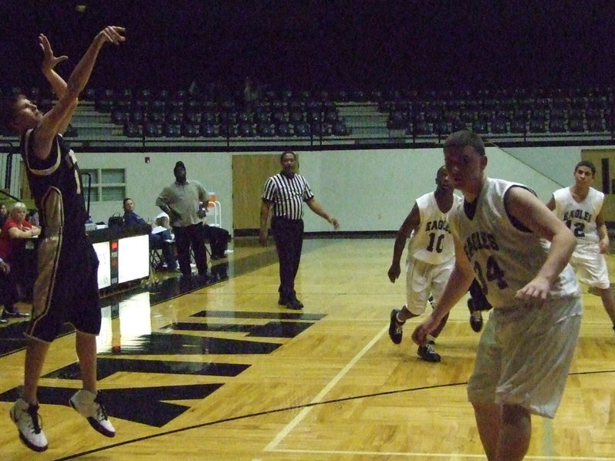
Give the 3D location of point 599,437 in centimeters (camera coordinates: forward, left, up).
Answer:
(554, -156, -111)

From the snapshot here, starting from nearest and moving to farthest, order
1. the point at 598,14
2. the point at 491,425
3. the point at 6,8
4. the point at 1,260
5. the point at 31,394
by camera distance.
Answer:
the point at 491,425 → the point at 31,394 → the point at 1,260 → the point at 6,8 → the point at 598,14

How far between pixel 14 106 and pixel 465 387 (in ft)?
11.8

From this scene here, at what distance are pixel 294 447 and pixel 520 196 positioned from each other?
6.84ft

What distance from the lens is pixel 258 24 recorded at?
88.8ft

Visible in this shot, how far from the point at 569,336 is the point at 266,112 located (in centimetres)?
2337

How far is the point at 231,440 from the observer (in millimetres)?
5546

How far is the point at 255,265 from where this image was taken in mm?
17409

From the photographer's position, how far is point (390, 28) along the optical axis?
2831cm

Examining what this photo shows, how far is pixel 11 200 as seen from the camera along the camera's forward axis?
17.3 meters

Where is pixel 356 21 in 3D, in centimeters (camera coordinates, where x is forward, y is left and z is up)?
(2798, -135, 575)

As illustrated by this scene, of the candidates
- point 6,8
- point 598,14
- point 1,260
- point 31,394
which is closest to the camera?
point 31,394

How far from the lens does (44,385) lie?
719 centimetres

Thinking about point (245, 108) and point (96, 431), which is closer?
point (96, 431)

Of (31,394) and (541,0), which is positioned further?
(541,0)

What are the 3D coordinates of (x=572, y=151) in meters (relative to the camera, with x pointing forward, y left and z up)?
(26.07, -6.71, 2.00)

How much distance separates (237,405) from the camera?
6478 mm

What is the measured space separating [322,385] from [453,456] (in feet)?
6.60

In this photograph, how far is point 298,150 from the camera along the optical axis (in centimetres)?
2666

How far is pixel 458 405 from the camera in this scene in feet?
20.9

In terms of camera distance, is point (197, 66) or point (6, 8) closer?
point (6, 8)

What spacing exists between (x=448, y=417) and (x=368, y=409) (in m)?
0.52

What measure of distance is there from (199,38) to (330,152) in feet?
15.8
